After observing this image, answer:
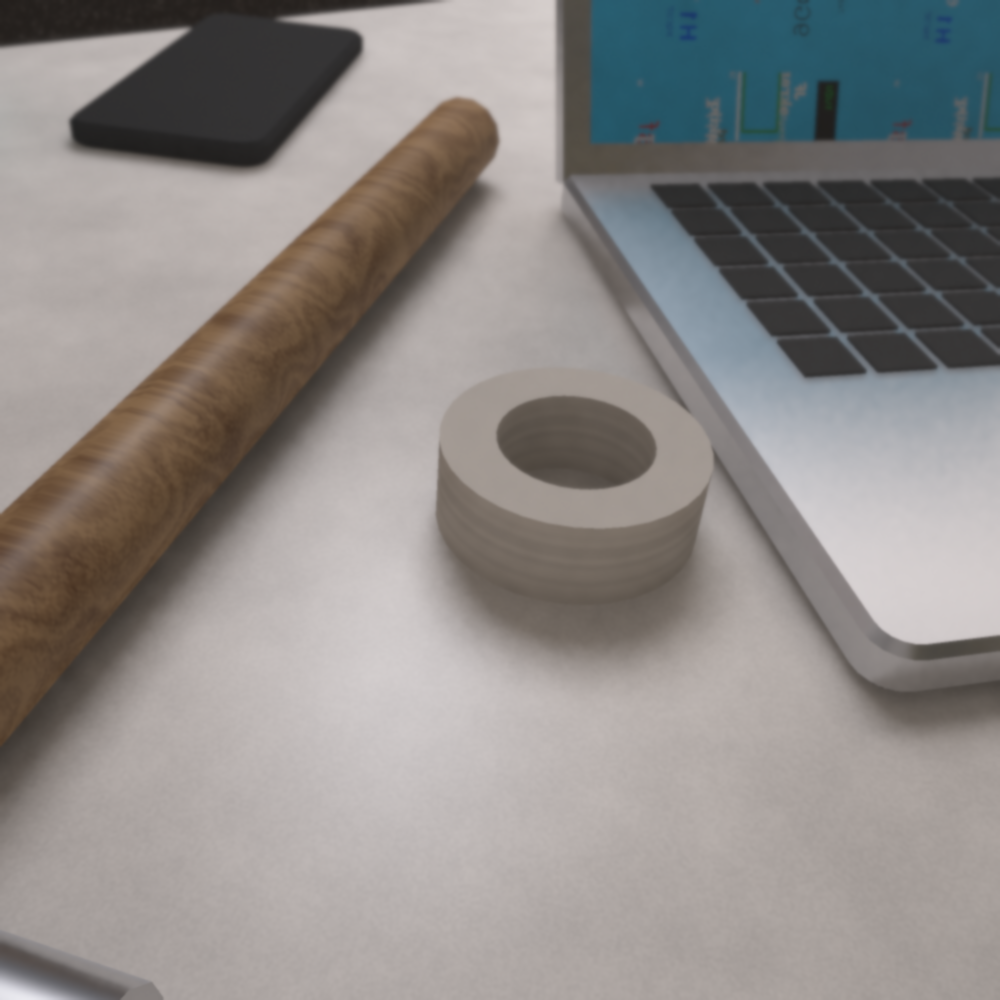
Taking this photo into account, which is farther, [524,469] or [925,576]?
[524,469]

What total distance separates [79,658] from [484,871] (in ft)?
0.261

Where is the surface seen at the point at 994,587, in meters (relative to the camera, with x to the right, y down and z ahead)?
(0.091, 0.016, 0.201)

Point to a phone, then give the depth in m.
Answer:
[220,91], 0.389 m

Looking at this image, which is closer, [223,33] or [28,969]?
[28,969]

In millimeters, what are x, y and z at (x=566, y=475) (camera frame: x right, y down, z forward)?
(15, -5, 239)

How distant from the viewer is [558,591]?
0.205 metres

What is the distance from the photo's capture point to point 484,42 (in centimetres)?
48.7

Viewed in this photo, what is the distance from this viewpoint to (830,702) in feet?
0.631

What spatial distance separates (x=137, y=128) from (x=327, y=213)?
117 millimetres

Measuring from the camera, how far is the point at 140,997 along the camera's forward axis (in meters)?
0.123

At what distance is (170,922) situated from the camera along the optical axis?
15.1 centimetres

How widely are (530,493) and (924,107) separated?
0.810ft

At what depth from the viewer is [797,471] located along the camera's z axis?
0.226 meters

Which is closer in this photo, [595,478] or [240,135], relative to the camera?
[595,478]

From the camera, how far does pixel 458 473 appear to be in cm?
20.5

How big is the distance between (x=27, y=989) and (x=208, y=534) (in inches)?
4.27

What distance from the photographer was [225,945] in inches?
5.87
